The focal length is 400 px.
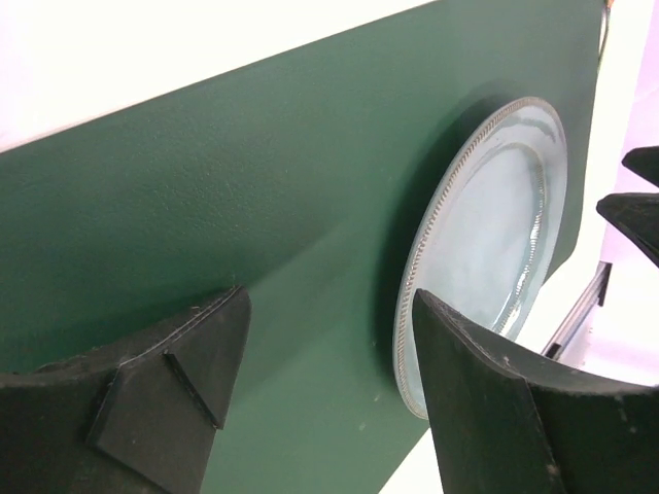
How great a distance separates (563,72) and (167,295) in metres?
0.31

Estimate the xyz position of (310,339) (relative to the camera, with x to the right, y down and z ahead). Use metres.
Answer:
(-0.011, 0.040, 0.182)

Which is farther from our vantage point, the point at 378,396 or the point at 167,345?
the point at 378,396

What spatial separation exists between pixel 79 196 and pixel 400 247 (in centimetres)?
14.8

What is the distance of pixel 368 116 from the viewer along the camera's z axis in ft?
0.54

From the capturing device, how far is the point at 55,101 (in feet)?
0.30

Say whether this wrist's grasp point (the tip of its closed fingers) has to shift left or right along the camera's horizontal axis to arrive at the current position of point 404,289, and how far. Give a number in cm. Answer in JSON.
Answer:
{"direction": "right", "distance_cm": 4.1}

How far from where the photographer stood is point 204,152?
0.12 m

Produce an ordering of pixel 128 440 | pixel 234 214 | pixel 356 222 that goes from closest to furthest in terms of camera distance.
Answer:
pixel 128 440 < pixel 234 214 < pixel 356 222

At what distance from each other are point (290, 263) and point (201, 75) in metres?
0.07

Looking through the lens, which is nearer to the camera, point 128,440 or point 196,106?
point 128,440

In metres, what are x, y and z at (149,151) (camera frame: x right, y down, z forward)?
(-0.051, -0.027, 0.111)

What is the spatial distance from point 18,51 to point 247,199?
0.07 metres

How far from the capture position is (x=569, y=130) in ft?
1.12

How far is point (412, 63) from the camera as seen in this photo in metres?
0.17

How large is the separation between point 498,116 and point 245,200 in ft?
0.48

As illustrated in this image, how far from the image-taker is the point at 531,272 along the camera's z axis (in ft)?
1.15

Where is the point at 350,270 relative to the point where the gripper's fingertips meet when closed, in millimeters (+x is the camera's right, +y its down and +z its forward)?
(12, -7, 37)

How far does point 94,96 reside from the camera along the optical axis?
9.8cm

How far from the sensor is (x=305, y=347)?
0.18 m

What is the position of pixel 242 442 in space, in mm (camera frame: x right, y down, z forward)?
(-39, 82, 171)

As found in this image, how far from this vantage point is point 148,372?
82 millimetres

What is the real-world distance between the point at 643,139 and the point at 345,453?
563mm

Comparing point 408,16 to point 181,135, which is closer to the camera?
point 181,135

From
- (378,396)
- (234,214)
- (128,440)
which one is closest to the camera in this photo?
(128,440)

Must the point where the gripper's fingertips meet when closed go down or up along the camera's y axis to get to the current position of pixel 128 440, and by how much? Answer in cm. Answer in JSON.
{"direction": "down", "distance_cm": 1.9}

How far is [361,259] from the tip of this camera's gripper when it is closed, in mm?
47
